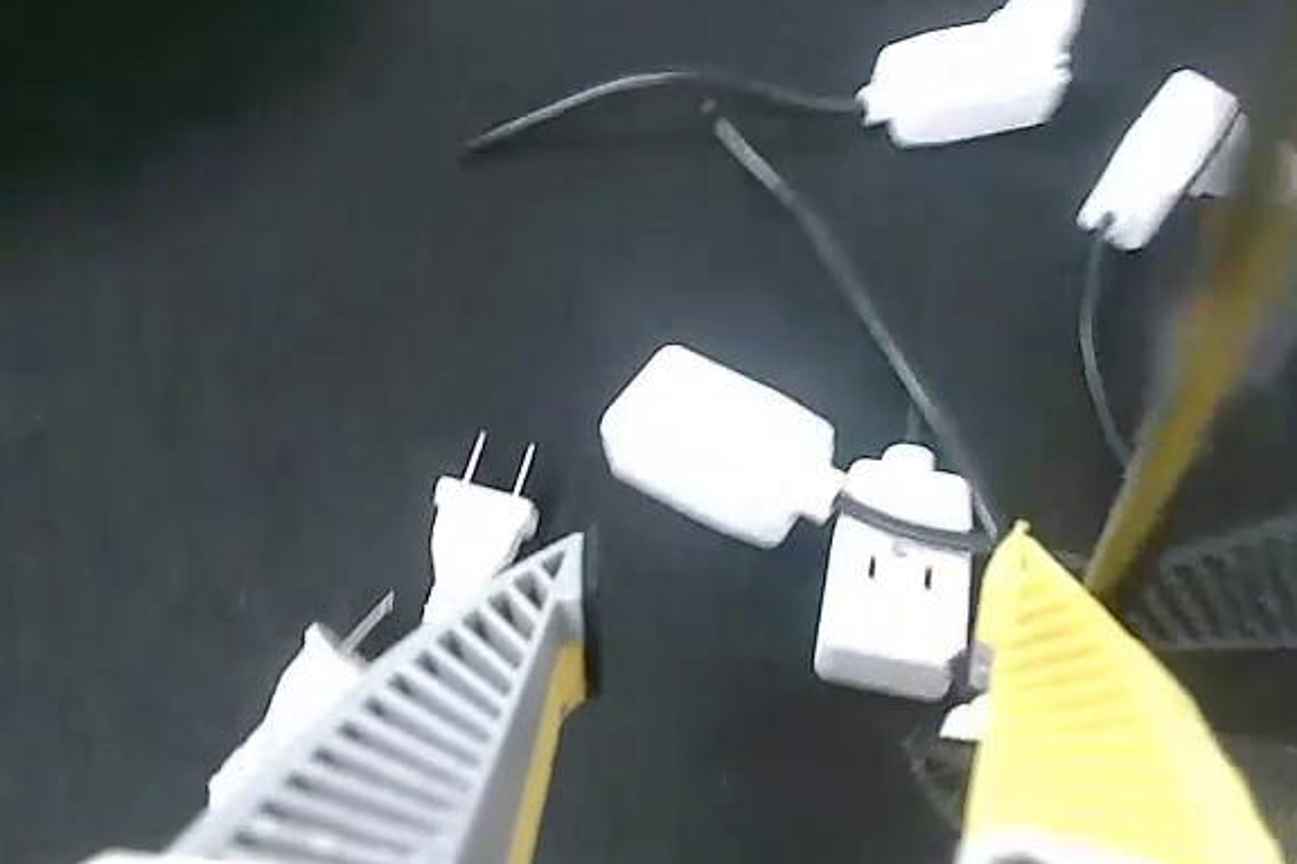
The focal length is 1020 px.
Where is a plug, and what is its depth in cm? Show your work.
Position in the image: (991, 77)
Edge pixels: (982, 22), (1046, 120)
Apparent size = sqrt((1046 - 982)**2 + (120 - 22)**2) = 117 px
True size ~ 3.6 cm
Depth = focal length * true size / apparent size = 1020 * 3.6 / 117 = 31.4 cm
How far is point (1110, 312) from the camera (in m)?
0.293
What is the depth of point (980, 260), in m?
0.303
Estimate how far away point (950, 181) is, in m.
0.319
